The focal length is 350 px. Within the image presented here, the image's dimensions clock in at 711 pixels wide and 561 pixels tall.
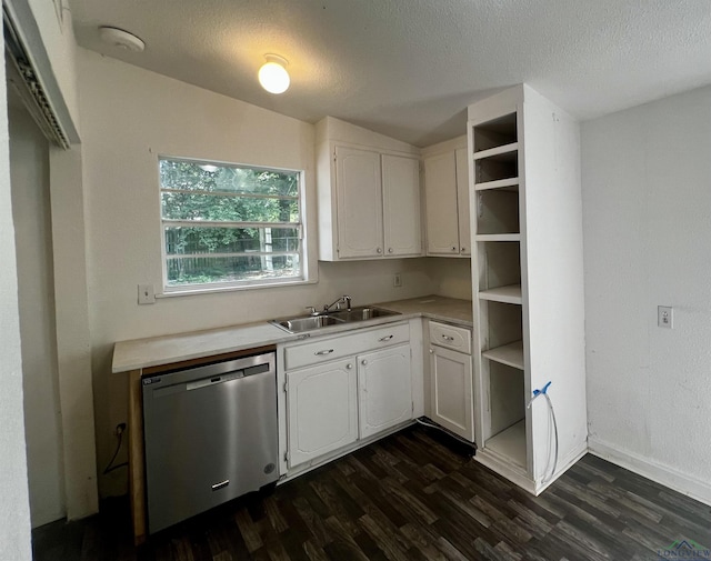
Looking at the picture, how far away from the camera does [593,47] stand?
1.62 metres

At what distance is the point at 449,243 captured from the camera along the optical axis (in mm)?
2965

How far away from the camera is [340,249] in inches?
108

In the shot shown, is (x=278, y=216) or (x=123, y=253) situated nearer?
(x=123, y=253)

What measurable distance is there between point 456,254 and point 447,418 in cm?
129

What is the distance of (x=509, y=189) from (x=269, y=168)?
1.77 meters

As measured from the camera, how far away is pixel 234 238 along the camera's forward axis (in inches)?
103

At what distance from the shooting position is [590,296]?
94.1 inches

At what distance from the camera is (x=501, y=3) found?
144 cm

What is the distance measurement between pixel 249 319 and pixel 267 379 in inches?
26.7

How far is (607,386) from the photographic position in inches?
92.4

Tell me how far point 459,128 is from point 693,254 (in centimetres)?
167

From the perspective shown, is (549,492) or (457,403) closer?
(549,492)

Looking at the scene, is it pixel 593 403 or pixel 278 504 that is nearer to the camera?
pixel 278 504

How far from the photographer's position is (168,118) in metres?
2.27

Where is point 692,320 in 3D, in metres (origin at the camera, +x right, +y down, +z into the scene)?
(1.88, 0.22, 1.96)

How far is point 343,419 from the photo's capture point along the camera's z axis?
2.41 metres

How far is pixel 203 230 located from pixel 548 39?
228 centimetres

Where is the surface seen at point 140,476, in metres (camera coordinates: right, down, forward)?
(-1.07, 0.97, 1.75)

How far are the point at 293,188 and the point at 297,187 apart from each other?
1.2 inches

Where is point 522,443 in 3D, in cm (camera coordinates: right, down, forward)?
(113, 110, 236)
